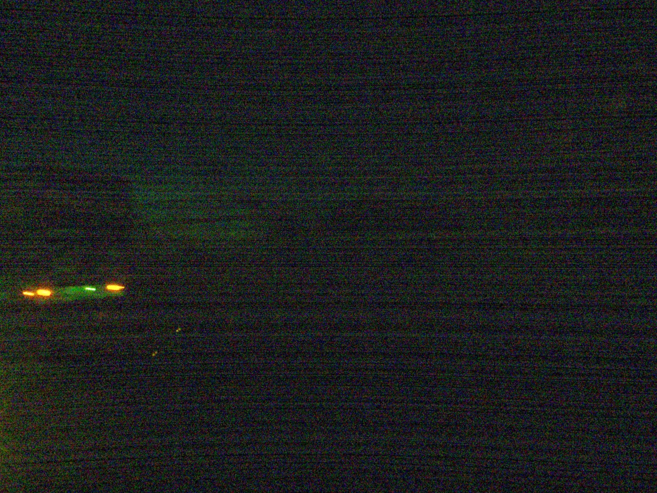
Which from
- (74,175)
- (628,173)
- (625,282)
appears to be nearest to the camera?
(74,175)

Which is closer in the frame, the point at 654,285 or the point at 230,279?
the point at 654,285

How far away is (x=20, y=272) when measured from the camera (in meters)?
9.75

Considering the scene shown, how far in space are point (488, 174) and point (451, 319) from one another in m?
4.55

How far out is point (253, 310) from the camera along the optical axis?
11.5 metres

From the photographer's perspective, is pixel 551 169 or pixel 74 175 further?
pixel 551 169

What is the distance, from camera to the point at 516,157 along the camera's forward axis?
11556 mm

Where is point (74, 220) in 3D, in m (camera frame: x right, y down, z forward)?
(-5.97, -0.59, 9.14)

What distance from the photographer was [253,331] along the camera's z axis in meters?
8.29

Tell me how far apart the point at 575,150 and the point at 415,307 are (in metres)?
5.80

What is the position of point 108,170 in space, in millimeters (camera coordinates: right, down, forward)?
(-5587, -1843, 9927)

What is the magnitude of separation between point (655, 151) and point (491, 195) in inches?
201

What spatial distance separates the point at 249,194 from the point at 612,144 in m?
11.7

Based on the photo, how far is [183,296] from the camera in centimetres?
1564

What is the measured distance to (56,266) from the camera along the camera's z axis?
29.8ft

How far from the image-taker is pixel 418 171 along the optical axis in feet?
42.9

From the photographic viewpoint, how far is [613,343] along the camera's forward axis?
7305 mm

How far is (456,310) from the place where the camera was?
1133 cm

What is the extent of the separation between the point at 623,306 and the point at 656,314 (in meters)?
0.63

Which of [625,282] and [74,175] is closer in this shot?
[74,175]

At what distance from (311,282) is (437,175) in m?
5.22

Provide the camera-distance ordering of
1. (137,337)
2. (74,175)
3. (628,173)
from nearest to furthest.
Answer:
1. (137,337)
2. (74,175)
3. (628,173)

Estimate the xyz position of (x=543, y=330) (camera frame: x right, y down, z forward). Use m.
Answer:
(4.42, 1.68, 8.57)
